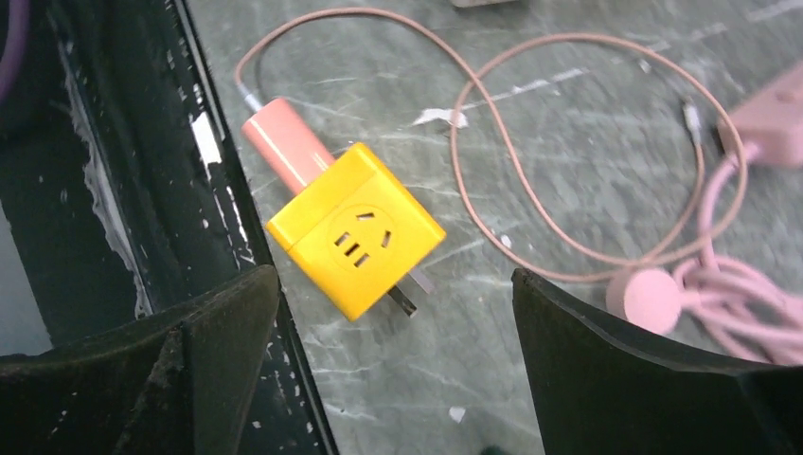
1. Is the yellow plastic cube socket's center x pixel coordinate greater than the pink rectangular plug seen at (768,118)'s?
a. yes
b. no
b.
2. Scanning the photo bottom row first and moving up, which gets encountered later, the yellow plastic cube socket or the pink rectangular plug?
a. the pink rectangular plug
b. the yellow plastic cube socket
a.
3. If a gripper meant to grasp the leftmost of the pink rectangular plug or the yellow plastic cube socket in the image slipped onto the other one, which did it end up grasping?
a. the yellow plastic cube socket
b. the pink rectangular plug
b.
